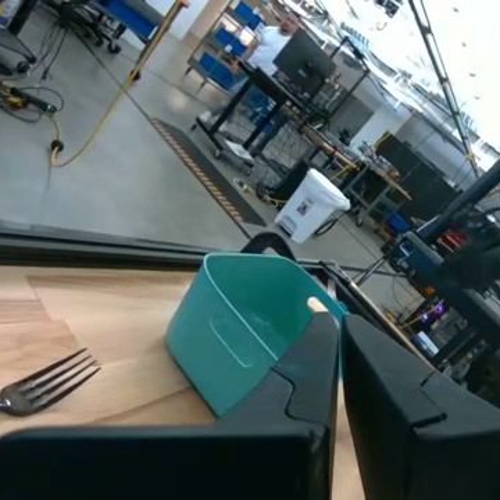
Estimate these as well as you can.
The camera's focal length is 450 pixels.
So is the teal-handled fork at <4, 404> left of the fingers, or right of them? Left
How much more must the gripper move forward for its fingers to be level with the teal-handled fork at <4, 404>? About 0.100 meters
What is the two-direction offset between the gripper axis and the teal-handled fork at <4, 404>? 0.168 meters left / 0.102 meters down
